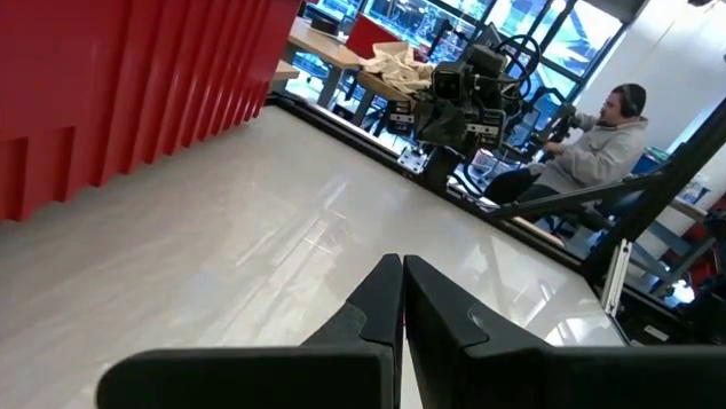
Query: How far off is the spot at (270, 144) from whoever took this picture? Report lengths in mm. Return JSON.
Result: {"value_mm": 589}
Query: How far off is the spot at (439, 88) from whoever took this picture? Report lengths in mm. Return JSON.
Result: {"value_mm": 582}
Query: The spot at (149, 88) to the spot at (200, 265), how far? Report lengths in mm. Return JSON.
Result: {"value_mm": 152}
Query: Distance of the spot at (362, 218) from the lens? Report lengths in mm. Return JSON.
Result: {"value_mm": 518}
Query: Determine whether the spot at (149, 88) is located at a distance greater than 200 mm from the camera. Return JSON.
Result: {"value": true}
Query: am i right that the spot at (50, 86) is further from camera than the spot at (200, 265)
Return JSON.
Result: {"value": false}
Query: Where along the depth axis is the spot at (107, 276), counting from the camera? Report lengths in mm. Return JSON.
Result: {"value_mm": 256}
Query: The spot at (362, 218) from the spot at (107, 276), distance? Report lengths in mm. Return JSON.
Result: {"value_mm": 317}
